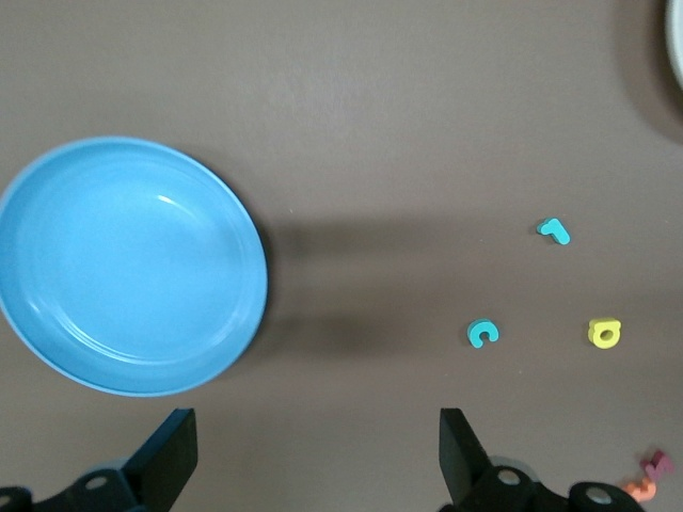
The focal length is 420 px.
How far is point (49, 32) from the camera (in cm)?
28.6
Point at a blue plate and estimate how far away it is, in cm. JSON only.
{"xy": [133, 276], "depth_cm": 32.2}
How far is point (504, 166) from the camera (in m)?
0.326
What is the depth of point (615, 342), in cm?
36.0
